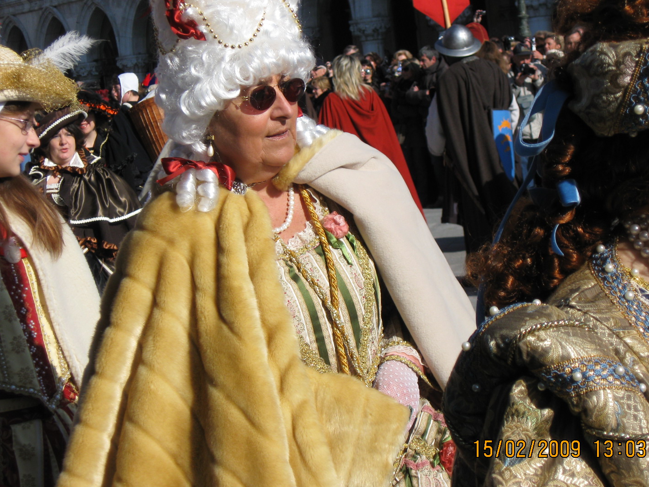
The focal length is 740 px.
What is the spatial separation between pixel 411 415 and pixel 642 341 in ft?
3.24

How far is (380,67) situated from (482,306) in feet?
36.7

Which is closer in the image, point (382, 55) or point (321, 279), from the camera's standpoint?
point (321, 279)

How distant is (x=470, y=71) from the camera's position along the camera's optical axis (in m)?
5.87

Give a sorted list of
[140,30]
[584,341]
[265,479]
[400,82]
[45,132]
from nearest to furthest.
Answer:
[584,341] < [265,479] < [45,132] < [400,82] < [140,30]

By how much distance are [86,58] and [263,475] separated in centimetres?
2563

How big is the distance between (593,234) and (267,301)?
0.84 m

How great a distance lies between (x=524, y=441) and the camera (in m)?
1.18

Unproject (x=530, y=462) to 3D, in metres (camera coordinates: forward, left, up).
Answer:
(1.17, -0.32, -0.34)

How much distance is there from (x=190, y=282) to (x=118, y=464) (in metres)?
0.48

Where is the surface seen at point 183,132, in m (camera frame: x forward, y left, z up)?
(2.17, 0.41, 0.32)

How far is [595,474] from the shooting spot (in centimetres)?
117

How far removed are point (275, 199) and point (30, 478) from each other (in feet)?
3.94

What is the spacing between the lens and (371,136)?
264 inches

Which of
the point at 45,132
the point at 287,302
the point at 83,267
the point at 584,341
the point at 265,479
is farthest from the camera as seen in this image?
the point at 45,132

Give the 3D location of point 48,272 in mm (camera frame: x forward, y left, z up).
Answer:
(2535, 935, -98)

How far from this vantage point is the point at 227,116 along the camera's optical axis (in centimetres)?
216

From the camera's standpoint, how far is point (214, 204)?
2046mm

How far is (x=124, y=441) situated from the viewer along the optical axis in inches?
73.0

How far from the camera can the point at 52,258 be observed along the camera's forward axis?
2.56 meters

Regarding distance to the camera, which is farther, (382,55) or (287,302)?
(382,55)

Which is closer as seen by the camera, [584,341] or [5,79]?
[584,341]

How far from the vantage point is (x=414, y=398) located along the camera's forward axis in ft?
7.10
